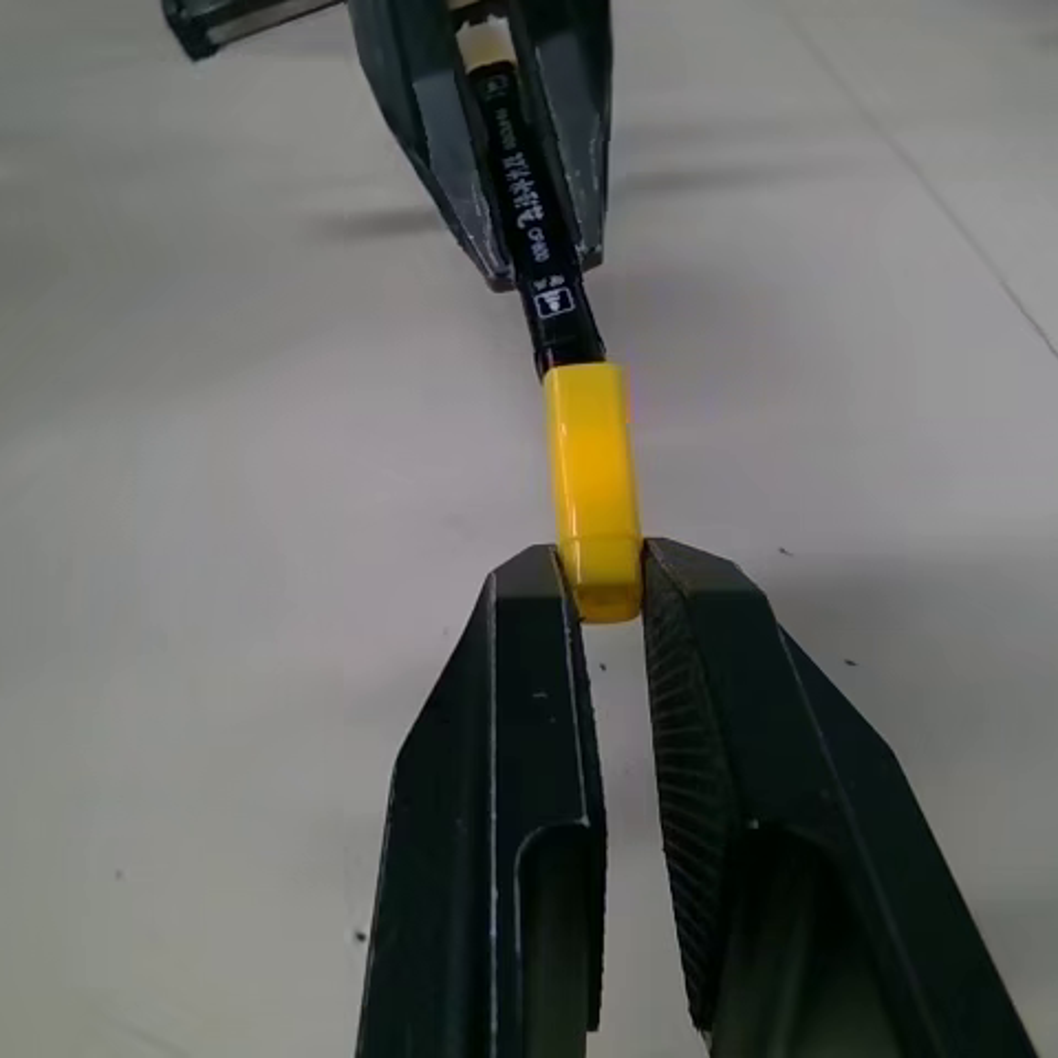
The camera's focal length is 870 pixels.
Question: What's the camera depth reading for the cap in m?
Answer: 0.099 m

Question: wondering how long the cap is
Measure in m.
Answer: 0.031 m

